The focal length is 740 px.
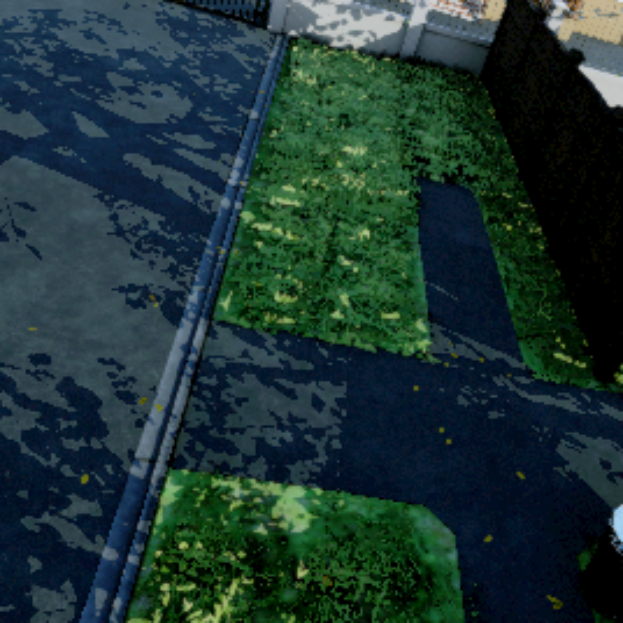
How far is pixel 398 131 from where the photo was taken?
48.1 feet

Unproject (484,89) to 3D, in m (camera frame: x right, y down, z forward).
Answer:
(4.41, -5.66, 18.30)

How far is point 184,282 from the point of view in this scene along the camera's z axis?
9496 millimetres

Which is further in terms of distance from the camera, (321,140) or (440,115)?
(440,115)

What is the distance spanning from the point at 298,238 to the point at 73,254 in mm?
3116

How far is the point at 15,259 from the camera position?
906 centimetres

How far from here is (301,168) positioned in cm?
1239

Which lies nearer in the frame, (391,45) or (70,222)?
(70,222)

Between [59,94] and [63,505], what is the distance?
332 inches

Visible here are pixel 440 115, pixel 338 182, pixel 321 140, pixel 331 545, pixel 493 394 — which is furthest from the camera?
pixel 440 115

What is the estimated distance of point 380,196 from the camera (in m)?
12.3

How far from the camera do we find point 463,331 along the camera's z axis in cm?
979

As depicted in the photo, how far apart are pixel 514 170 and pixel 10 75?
9436 millimetres

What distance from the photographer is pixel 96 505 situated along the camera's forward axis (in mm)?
6713

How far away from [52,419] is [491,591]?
14.3 ft

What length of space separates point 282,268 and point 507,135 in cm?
784

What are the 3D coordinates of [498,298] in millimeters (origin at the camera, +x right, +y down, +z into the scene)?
(2735, -211, 10633)

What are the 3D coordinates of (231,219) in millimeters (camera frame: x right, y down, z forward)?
(-1134, -1362, 10824)

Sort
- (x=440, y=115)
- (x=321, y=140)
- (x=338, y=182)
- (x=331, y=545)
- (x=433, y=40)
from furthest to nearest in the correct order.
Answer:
(x=433, y=40) → (x=440, y=115) → (x=321, y=140) → (x=338, y=182) → (x=331, y=545)

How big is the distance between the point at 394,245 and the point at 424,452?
4135 mm

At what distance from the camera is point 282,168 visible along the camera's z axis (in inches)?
487

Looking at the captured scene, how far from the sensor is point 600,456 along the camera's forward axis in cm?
839

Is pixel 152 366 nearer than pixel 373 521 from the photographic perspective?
No
